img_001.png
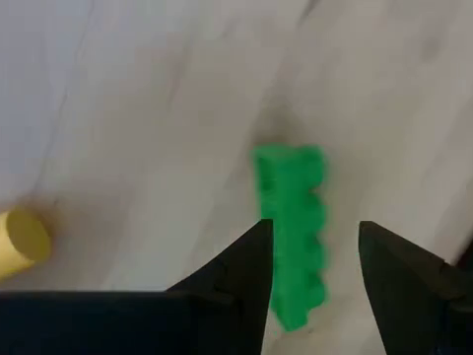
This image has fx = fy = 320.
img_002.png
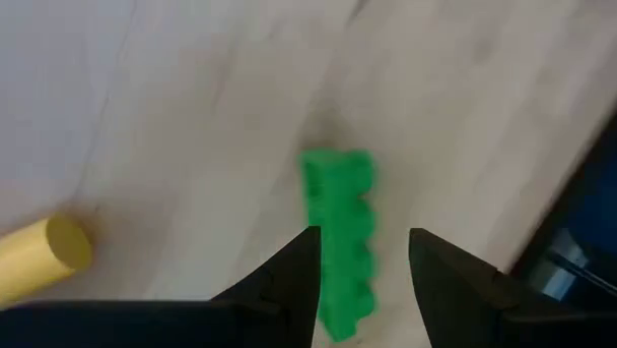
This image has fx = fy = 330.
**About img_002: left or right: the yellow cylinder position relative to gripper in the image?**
left

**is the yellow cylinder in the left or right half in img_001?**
left

